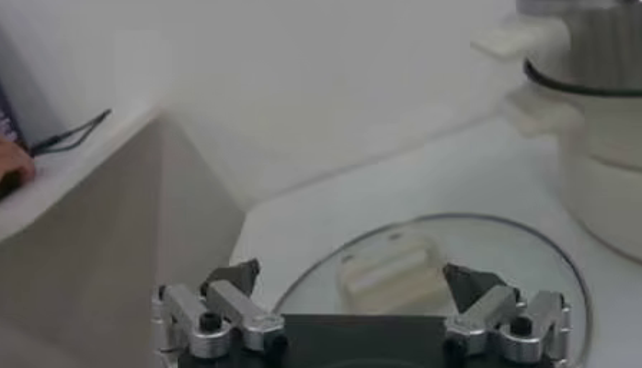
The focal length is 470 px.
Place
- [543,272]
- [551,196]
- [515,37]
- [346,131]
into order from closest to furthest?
1. [515,37]
2. [543,272]
3. [551,196]
4. [346,131]

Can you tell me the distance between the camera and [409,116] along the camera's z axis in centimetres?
68.4

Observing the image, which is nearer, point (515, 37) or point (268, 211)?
point (515, 37)

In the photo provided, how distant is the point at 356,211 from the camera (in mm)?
604

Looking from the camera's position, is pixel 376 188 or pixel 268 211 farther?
pixel 268 211

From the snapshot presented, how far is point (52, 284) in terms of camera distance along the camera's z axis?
85.2 centimetres

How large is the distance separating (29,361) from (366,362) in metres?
1.02

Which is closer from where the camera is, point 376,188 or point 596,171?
point 596,171

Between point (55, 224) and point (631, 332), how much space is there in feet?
2.66

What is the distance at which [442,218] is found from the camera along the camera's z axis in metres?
0.51

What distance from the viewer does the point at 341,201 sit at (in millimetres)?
644

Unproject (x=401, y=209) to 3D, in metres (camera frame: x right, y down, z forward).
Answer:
(0.097, 0.030, 0.564)

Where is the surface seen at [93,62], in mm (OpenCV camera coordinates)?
(-330, -177, 682)

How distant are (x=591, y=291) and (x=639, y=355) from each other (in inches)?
2.45

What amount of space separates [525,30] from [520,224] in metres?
0.21

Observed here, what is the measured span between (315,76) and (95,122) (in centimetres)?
33.0

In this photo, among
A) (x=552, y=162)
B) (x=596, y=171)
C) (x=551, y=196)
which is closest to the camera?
(x=596, y=171)

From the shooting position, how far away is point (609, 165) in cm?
32.4

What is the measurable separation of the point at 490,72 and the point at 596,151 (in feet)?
1.15

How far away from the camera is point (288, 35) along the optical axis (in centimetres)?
64.7

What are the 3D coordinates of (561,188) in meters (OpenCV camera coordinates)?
(0.244, 0.004, 0.470)

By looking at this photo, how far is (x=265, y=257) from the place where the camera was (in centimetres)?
59.6

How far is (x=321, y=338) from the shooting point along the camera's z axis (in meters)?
0.16
